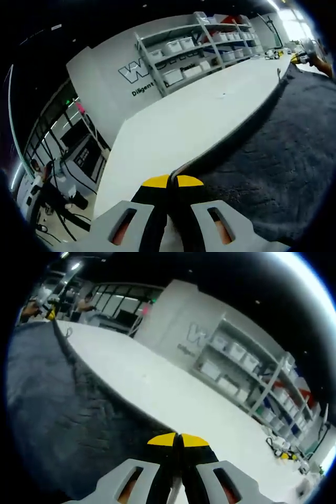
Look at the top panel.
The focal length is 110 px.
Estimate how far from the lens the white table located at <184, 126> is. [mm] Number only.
296
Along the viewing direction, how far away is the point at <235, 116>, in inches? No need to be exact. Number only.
9
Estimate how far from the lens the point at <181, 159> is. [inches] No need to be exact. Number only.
8
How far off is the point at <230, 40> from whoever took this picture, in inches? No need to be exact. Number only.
77
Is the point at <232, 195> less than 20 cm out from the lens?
yes
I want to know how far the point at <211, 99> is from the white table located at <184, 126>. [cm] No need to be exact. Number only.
17
